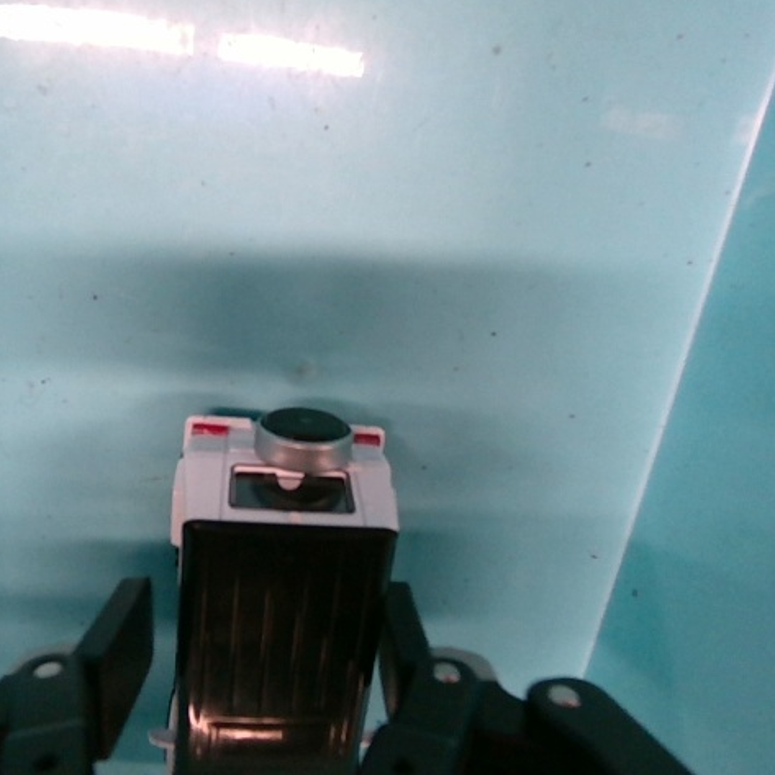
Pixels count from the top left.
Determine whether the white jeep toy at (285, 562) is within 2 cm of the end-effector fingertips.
No
